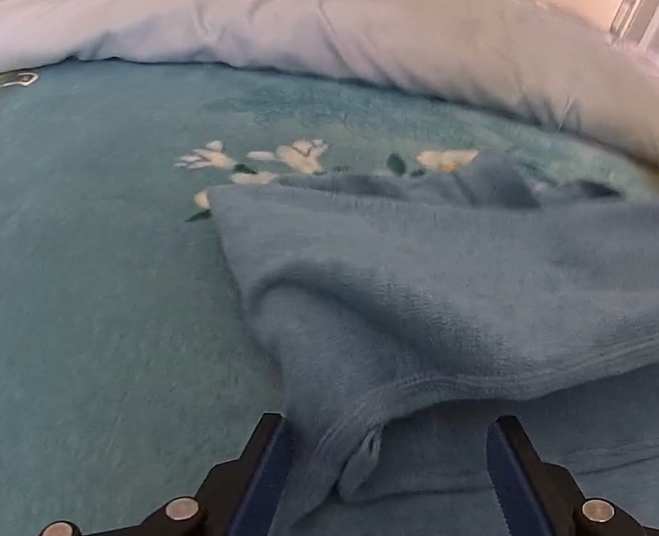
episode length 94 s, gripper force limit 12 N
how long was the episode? 94 s
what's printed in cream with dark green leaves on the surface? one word Flowers
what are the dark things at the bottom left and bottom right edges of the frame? the gripper's two fingers
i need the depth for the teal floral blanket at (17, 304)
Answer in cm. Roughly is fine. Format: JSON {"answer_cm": 16}
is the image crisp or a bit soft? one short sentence It's a bit soft, with fine detail smeared.
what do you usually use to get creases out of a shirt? an iron
